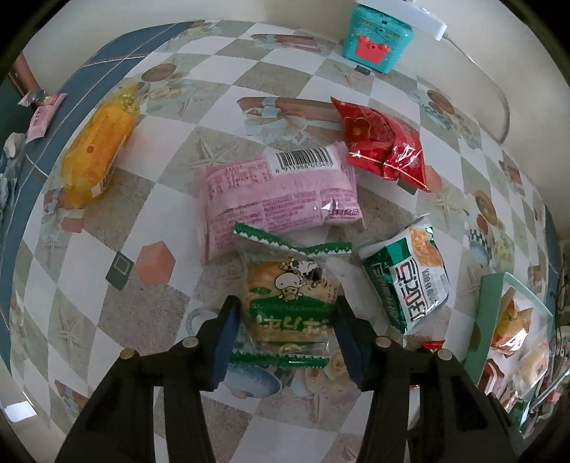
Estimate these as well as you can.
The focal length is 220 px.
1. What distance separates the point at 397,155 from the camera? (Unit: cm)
12.2 cm.
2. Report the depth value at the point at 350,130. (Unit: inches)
5.9 in.
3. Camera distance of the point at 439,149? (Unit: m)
0.181 m.
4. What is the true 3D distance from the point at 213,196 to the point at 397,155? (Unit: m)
0.118 m.
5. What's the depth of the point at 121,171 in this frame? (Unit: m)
0.140 m.
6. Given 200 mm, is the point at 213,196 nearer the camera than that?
Yes.
